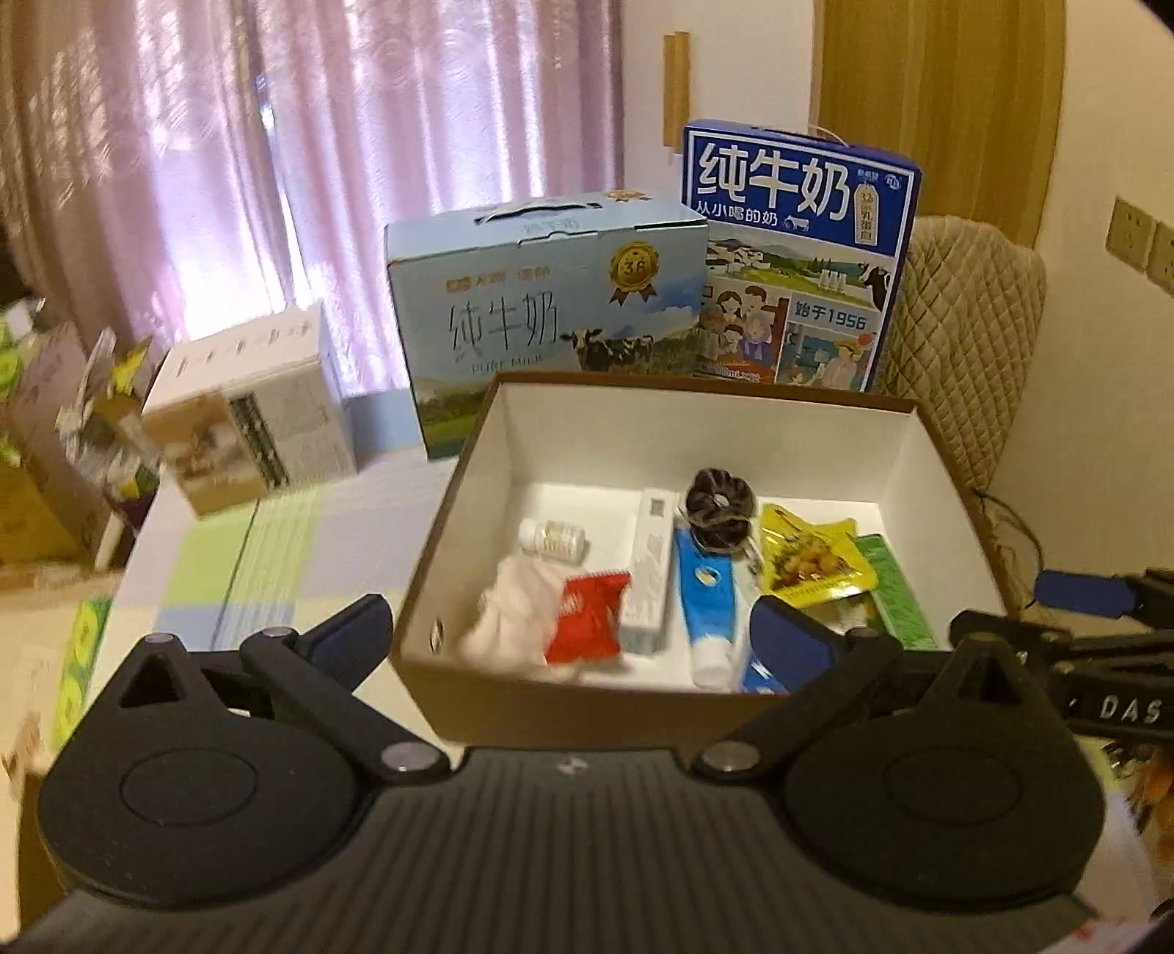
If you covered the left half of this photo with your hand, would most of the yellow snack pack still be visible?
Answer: Yes.
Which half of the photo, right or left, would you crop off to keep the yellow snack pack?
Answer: Left.
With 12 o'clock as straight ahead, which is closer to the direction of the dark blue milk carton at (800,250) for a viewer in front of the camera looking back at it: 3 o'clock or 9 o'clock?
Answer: 9 o'clock.
